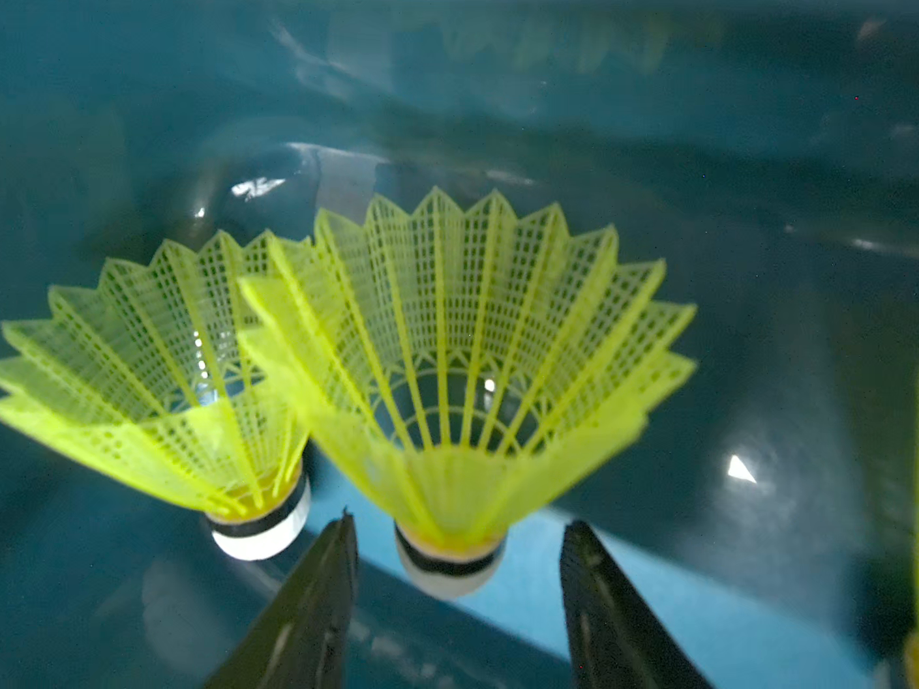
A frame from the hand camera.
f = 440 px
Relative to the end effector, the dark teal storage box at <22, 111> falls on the left.
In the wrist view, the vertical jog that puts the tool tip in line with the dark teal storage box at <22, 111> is 0.081m up.
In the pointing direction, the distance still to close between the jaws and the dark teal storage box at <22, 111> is 0.019m.
